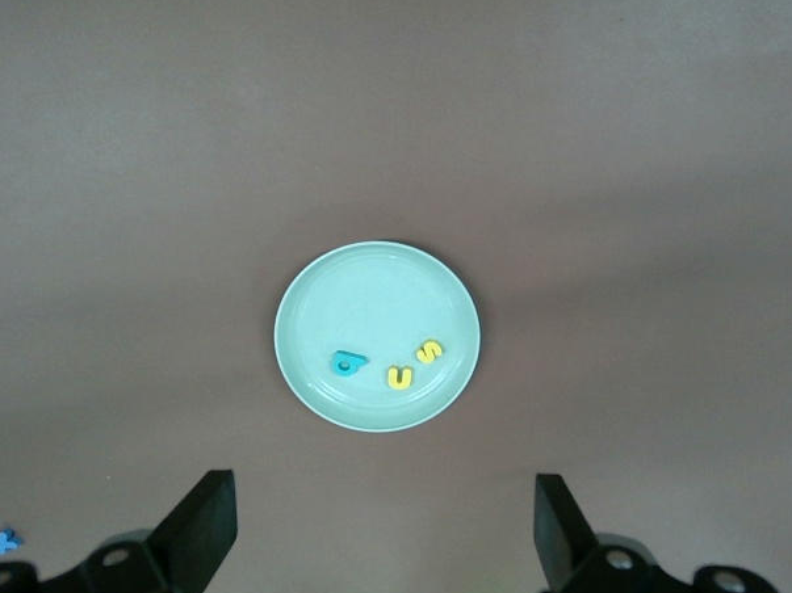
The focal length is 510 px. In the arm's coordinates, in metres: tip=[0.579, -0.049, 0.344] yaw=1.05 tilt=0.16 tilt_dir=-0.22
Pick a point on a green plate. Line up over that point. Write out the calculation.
Green plate: at (381, 291)
Going straight down, the gripper lands at: (391, 268)
Gap right in the image ~ -0.011 m
Gap up in the image ~ -0.023 m
Image right, in the arm's axes = (cos(yaw), sin(yaw)) = (cos(1.05), sin(1.05)) = (0.498, 0.867)
Image up, in the arm's axes = (-sin(yaw), cos(yaw)) = (-0.867, 0.498)
Move = gap right * image right + gap up * image up = -0.011 * (0.498, 0.867) + (-0.023) * (-0.867, 0.498) = (0.014, -0.021) m
Target = tip + move = (0.579, -0.049) + (0.014, -0.021) = (0.593, -0.070) m
Distance to move = sqrt(0.014**2 + (-0.021)**2) = 0.025 m
Already lined up (within 0.02 m)? 0.025 >= 0.02, so no
